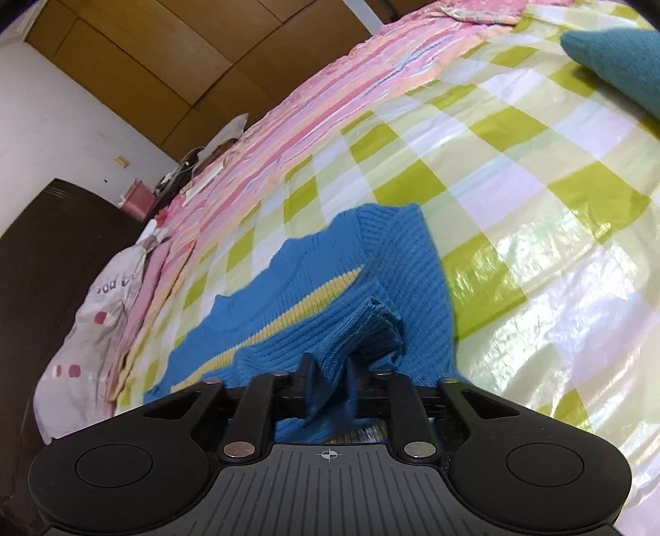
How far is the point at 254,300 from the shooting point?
11.61 inches

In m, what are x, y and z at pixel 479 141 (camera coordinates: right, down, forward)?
(0.127, -0.122, 0.221)

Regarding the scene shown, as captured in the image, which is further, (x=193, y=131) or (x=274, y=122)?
(x=193, y=131)

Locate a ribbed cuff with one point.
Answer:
(380, 325)

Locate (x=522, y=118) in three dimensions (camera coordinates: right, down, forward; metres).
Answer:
(0.168, -0.145, 0.202)

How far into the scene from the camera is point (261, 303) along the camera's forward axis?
285mm

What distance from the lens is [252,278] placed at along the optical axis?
34.4 centimetres

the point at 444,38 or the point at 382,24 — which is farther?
the point at 382,24

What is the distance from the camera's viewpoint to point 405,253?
186 millimetres

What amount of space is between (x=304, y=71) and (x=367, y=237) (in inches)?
81.62

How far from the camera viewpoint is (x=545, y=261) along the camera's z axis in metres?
0.143

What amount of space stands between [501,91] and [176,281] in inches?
27.01

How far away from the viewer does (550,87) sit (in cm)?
18.9

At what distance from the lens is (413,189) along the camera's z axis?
0.243m

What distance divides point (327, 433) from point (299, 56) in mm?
2213

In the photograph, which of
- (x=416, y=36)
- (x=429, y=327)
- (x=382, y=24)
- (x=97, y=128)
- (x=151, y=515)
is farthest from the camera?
(x=382, y=24)

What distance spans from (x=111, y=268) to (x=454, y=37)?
1.043 metres

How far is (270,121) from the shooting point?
0.878 m
